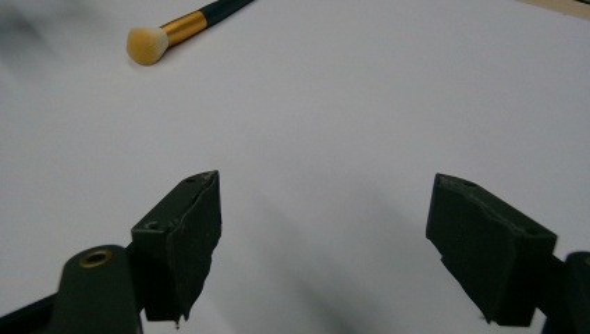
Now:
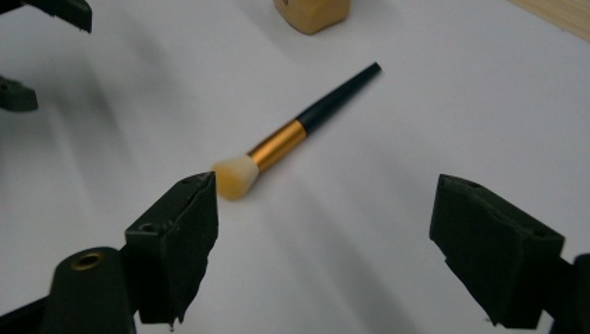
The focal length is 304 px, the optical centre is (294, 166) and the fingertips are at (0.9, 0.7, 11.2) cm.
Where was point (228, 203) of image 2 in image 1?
[141, 66]
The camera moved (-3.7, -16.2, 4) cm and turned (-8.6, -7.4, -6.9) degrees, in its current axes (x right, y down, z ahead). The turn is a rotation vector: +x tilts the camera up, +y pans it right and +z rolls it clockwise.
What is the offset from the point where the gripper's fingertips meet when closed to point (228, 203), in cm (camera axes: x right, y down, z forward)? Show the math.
Match in image 1: (141, 66)
Lens distortion: small
Without the rotation = (141, 66) rotated by (8.6, 7.4, 6.9) degrees = (195, 3)
Shift in y = 3 - 203 = -200 px
Pixels from centre = 3 - 166 = -163 px
Depth = (focal length · move down - pixels from centre · move ahead) / shift = (304 · (-16.2) - (-163) · 4) / (-200) = (-4924.8 - (-652)) / (-200) = -4272.8 / (-200) = 21.4 cm
Right of the camera = (x - centre x) · depth / focal length = (228 - 294) · 21.4 / 304 = -4.6 cm
Down from the camera = (y - centre y) · depth / focal length = (203 - 166) · 21.4 / 304 = 2.6 cm
Offset = (right, down, depth) - fingertips = (-4.6, 2.6, 21.4) - (0.9, 0.7, 11.2) = (-5.5, 1.9, 10.2) cm
Would closing now pinch that exact spot? no
